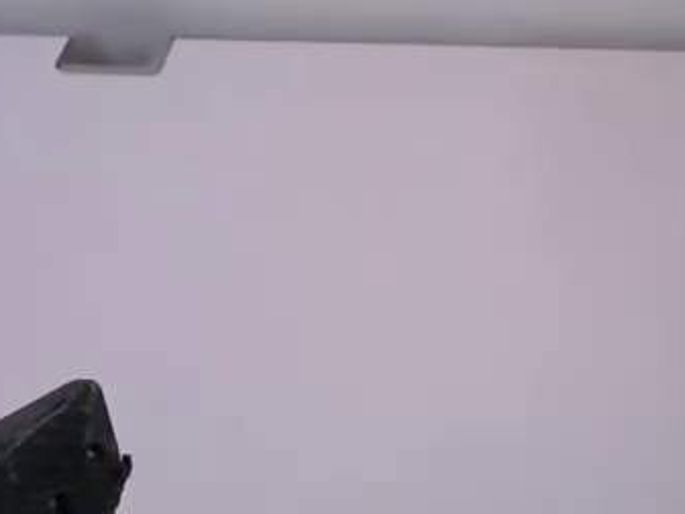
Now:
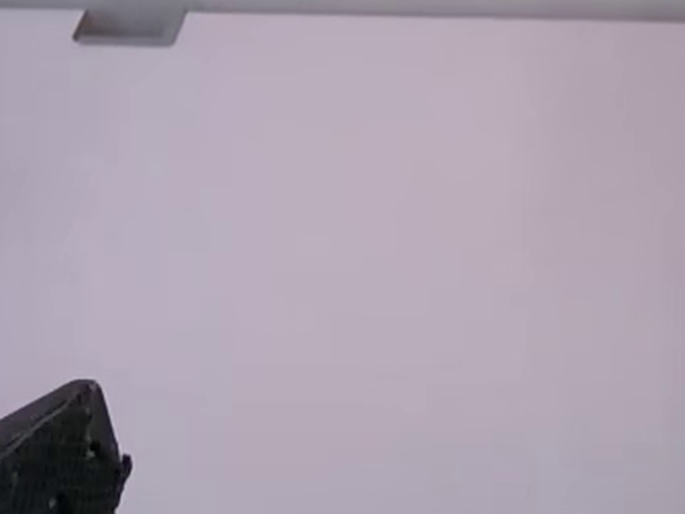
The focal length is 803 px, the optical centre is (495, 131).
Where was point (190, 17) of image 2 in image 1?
[178, 43]
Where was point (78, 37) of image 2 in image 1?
[61, 65]
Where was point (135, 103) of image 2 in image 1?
[120, 134]
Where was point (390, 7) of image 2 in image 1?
[385, 34]
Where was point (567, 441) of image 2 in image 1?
[571, 499]
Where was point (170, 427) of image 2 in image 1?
[149, 483]
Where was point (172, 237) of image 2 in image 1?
[155, 277]
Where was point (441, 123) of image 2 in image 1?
[438, 156]
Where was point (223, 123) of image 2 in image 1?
[211, 155]
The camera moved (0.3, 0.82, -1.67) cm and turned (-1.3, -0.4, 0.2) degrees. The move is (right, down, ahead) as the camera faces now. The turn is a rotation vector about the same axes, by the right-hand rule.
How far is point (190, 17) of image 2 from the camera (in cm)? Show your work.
Match in image 1: (178, 43)
Lens distortion: small
Without the rotation = (178, 43) rotated by (1.3, 0.4, -0.2) degrees = (183, 26)
Shift in y = 26 − 17 = 9 px, too small to triangulate
Estimated depth ≈ 50.5 cm
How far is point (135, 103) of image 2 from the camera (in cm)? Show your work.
Match in image 1: (120, 134)
Lens distortion: small
Without the rotation = (120, 134) rotated by (1.3, 0.4, -0.2) degrees = (127, 117)
Shift in y = 117 − 103 = 14 px
Pixels from centre = 117 − 131 = -14 px
Depth = (focal length × move down − pixels from centre × move ahead) / shift = (803 × 0.82 − (-14) × (-1.67)) / 14 = (658.46 − 23.38) / 14 = 635.08 / 14 = 45.4 cm
